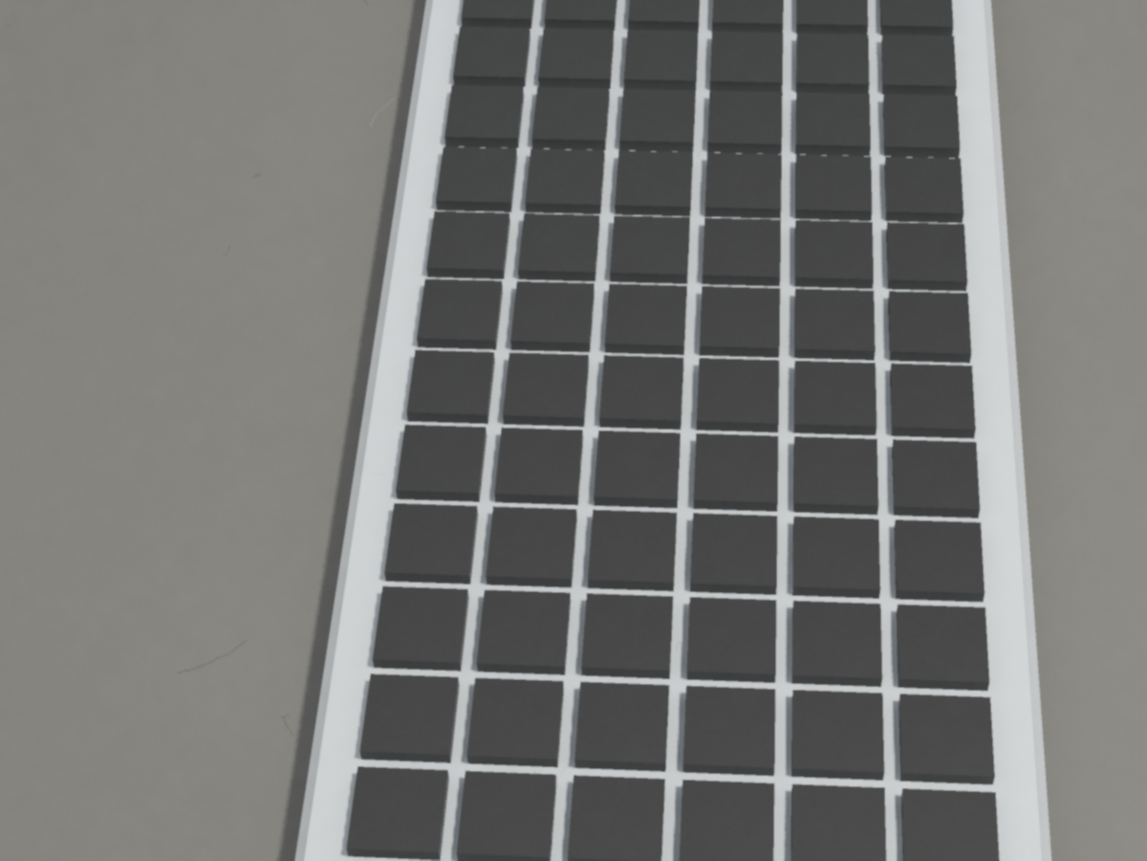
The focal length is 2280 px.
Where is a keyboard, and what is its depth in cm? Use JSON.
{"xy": [689, 451], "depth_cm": 44.4}
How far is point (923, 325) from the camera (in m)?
0.457
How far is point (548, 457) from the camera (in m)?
0.440
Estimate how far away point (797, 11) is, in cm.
51.5
